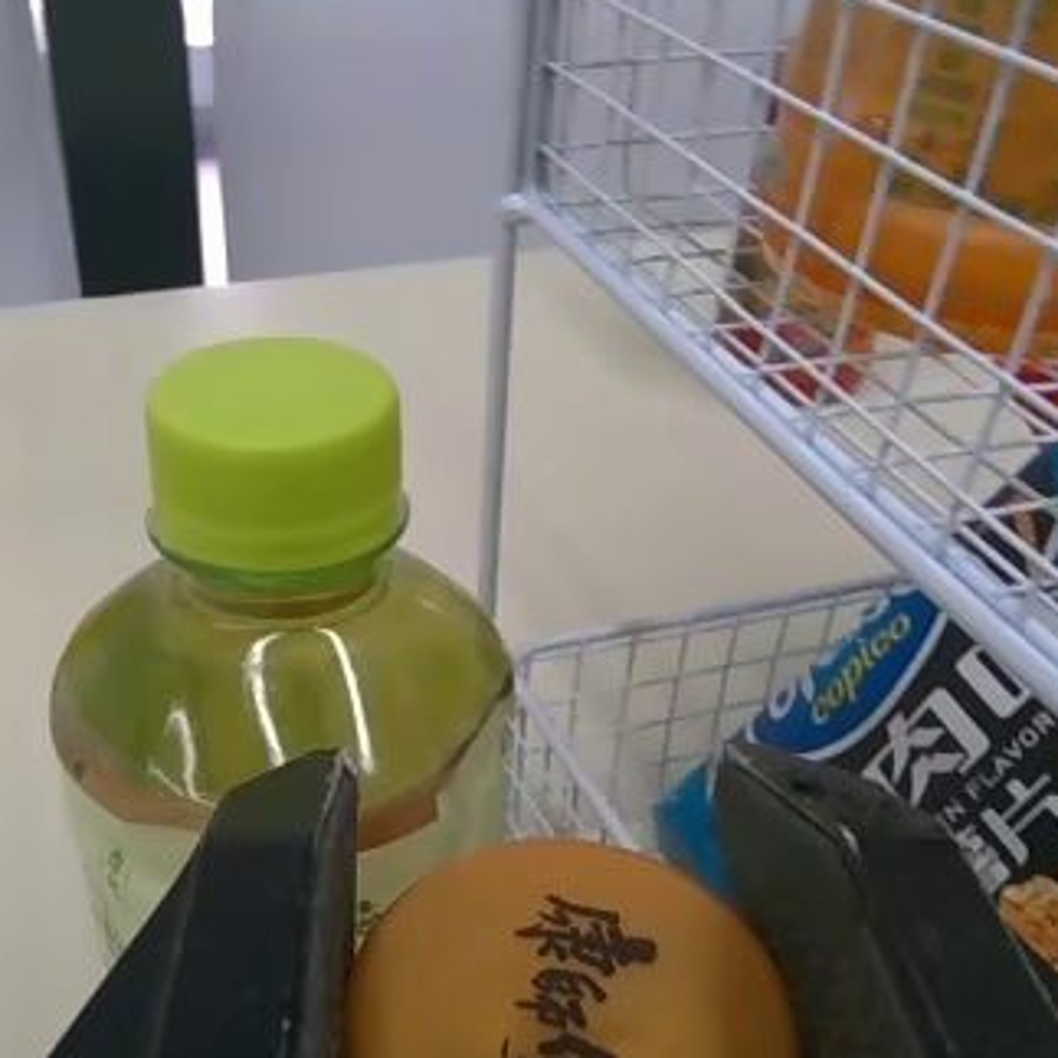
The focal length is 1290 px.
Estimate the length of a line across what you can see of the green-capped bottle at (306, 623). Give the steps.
Physical size ≈ 5.6 cm
Endpoints: (58, 669), (471, 593)
Size in pixels = √((471 - 58)² + (669 - 593)²) = 420 px
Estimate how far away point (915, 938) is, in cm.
7.0
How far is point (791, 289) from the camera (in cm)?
18.6
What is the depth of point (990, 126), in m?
0.136
